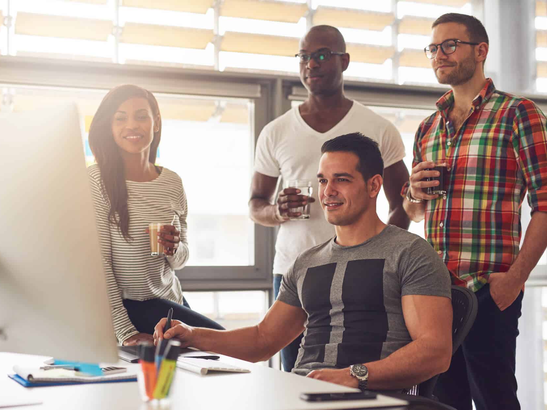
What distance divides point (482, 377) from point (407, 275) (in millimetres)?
671

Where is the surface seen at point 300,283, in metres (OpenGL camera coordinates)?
(0.08, -0.25, -1.92)

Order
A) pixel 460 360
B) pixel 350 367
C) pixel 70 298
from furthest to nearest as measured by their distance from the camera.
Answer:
pixel 460 360 > pixel 350 367 > pixel 70 298

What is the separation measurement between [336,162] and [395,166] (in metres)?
0.82

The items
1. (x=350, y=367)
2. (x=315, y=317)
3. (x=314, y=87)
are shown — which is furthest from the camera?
(x=314, y=87)

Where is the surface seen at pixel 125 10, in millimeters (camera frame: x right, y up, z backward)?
(-779, 1023, -3219)

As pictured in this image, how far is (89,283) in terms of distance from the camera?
92cm

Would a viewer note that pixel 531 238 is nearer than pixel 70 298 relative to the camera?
No

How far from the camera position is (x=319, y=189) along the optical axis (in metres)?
2.08

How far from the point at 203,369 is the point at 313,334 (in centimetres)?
61

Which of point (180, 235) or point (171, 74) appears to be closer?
point (180, 235)

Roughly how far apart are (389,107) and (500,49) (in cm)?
90

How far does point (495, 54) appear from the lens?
155 inches

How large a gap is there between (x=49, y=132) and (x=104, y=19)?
2.46m

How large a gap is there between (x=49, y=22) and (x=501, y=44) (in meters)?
2.72

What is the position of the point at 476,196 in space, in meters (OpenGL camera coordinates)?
(0.71, 0.03, -2.16)

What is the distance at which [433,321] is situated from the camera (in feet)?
5.24

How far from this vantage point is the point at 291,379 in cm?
121

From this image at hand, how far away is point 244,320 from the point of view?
11.1 feet

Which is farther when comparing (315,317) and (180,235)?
(180,235)

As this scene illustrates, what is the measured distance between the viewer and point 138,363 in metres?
1.42

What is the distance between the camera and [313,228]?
2539 mm

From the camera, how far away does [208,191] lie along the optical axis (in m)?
3.33
